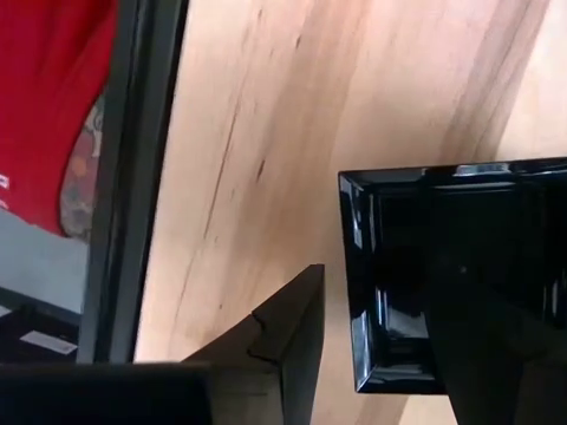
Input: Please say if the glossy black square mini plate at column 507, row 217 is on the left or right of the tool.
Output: right
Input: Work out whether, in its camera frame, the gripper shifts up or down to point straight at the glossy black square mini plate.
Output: up
